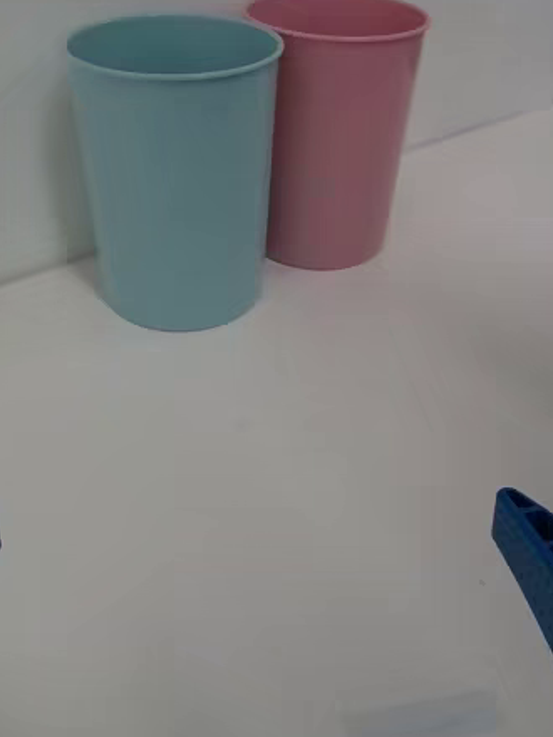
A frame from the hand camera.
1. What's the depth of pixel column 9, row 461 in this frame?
Depth: 44.1 cm.
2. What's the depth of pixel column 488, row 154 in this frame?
Depth: 83.2 cm.
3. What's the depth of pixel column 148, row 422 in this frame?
Depth: 47.0 cm.
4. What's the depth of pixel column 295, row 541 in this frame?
Depth: 39.8 cm.
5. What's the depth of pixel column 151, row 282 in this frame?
Depth: 51.8 cm.
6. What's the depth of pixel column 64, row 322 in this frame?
Depth: 56.0 cm.
